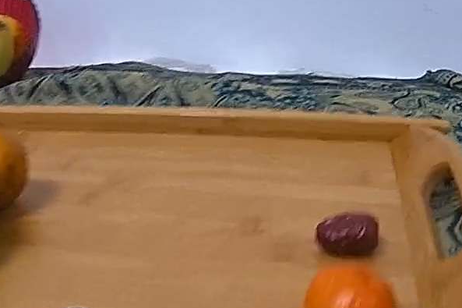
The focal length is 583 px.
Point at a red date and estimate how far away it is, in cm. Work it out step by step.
Position in the image: (347, 234)
Edge pixels: (315, 236), (378, 236)
Span in the image = 378 − 315 = 63 px
Real span ≈ 3.2 cm
Depth = focal length × real span ÷ span in the image = 583 × 3.2 ÷ 63 = 29.6 cm
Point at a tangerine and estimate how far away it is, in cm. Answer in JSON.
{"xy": [347, 300], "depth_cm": 21.4}
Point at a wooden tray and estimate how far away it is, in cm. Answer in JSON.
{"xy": [191, 222], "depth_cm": 31.9}
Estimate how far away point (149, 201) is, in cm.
34.2
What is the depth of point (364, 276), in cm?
22.1
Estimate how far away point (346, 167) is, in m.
0.375
